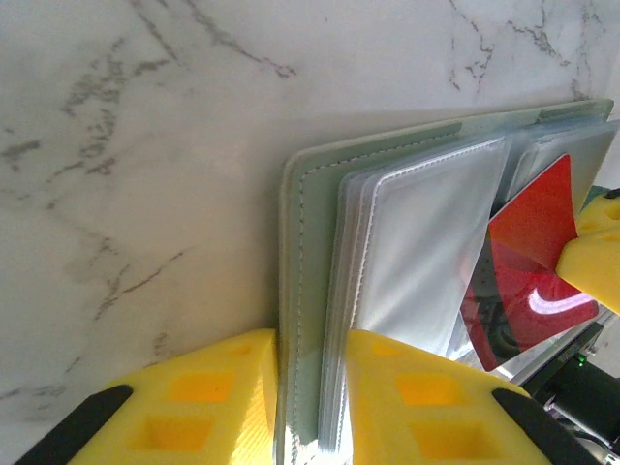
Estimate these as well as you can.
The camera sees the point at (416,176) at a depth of 8 centimetres.
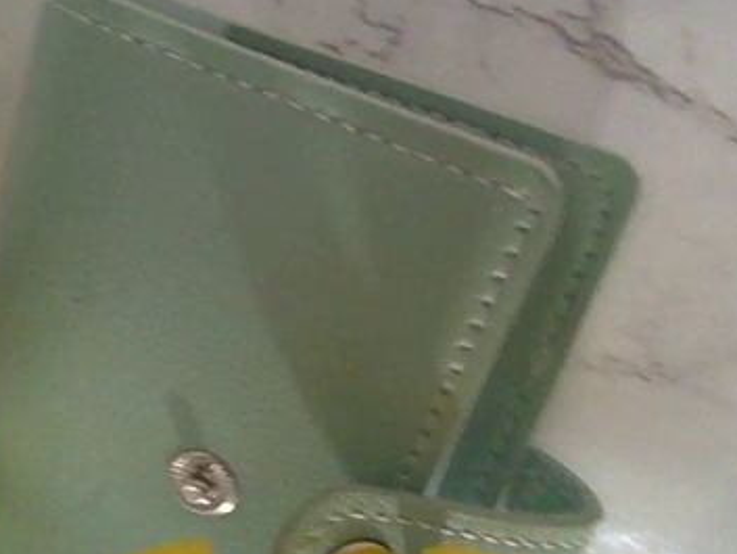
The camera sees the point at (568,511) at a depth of 11 centimetres.
